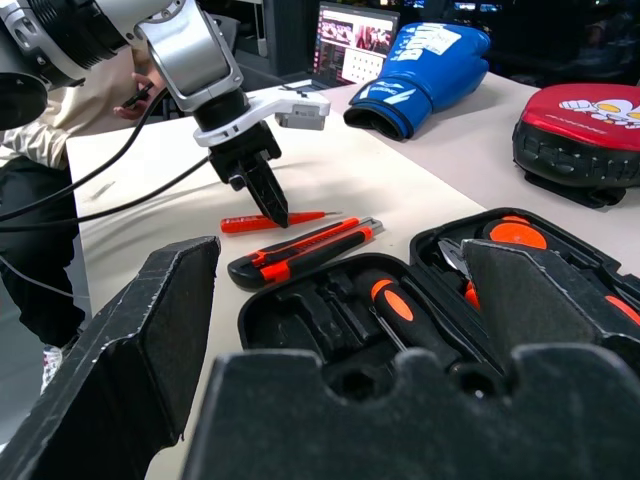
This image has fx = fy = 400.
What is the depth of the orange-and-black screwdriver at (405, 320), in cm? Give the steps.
Actual size ≈ 2.5 cm
Edges: (395, 331), (420, 307)
Apparent size = √((420 - 395)² + (331 - 307)²) = 35 px
Distance from the camera = focal length · actual size / apparent size = 400 · 2.5 / 35 = 28.6 cm
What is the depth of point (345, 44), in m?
1.022
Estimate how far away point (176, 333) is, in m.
0.070
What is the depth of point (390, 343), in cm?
27.2
